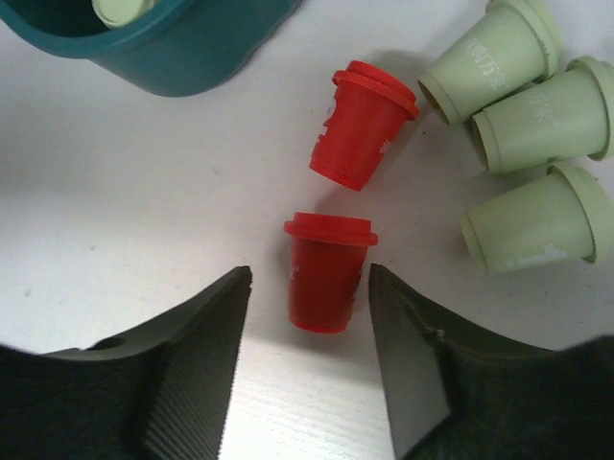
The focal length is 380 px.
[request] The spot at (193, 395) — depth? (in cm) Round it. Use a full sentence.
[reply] Measured from the camera, the spot at (193, 395) is 9 cm away.
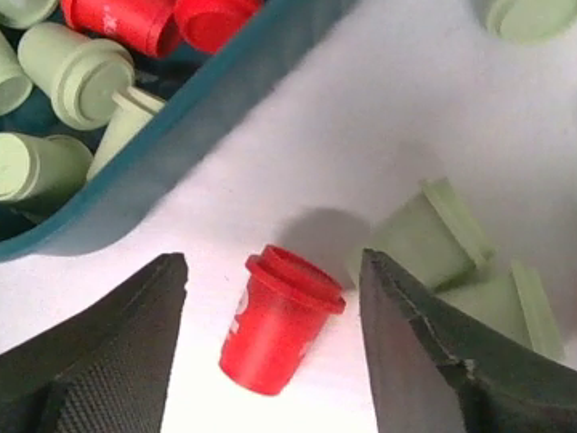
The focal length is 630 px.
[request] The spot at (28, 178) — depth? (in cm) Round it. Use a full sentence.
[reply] Measured from the camera, the spot at (28, 178) is 21 cm away.
